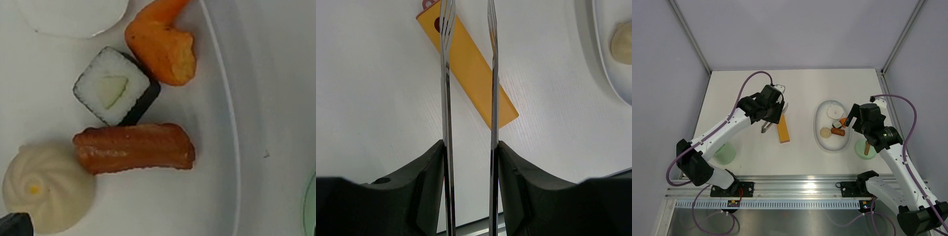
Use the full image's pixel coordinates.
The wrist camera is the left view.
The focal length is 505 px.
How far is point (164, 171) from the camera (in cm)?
33.1
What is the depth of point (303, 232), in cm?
32.1
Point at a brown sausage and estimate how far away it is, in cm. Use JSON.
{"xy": [134, 148], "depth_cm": 30.9}
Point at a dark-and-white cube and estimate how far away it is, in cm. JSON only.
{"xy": [115, 87], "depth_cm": 31.5}
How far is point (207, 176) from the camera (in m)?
0.322
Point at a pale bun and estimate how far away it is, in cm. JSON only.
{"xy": [50, 187], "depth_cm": 31.2}
